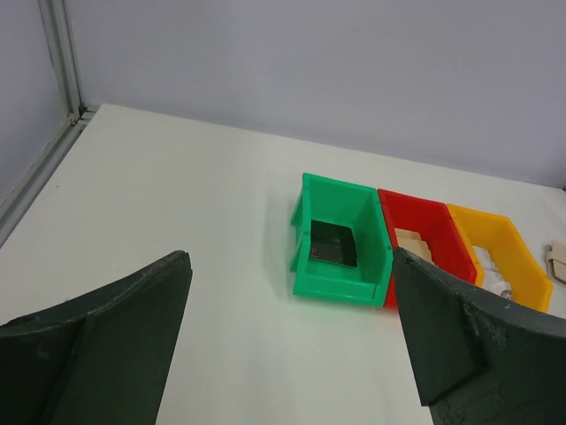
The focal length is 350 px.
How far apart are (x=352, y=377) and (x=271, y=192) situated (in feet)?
1.046

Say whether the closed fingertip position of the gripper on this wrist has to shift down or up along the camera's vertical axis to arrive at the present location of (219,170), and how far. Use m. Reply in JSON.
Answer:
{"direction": "up", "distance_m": 0.094}

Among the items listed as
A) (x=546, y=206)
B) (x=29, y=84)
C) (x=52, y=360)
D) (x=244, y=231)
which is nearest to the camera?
(x=52, y=360)

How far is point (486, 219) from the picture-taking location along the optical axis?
572 millimetres

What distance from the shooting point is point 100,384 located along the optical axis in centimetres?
7.9

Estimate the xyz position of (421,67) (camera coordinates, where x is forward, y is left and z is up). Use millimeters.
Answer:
(670, -262, 284)

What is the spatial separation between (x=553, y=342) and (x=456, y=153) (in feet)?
2.803

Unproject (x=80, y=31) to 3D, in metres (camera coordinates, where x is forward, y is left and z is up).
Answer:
(0.612, 0.372, 0.325)

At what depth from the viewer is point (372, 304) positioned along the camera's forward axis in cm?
44.1

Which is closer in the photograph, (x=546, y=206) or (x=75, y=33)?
(x=75, y=33)

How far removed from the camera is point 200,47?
0.635m

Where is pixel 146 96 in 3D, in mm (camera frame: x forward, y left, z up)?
(699, 287, 236)

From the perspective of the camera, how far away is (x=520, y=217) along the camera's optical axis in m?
0.731

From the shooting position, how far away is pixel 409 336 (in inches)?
4.92

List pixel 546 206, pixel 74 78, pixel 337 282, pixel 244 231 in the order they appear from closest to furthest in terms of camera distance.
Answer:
pixel 337 282 → pixel 244 231 → pixel 74 78 → pixel 546 206

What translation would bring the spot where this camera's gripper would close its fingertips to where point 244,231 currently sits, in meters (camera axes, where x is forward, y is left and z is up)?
(0.367, 0.065, -0.008)

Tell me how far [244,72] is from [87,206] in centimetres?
37.9

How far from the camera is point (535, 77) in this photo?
68.8 centimetres

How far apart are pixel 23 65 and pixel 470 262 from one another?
2.391 ft

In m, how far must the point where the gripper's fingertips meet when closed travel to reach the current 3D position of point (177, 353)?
0.279

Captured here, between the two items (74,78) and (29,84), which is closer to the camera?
(29,84)

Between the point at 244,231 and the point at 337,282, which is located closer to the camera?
the point at 337,282

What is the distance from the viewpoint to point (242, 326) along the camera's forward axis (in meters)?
0.406

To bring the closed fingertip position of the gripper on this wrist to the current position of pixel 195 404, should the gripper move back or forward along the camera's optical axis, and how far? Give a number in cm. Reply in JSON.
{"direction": "forward", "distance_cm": 18.6}

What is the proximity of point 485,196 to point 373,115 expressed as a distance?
1.007 ft

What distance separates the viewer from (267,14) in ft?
1.965

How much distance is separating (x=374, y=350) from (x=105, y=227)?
38.5 centimetres
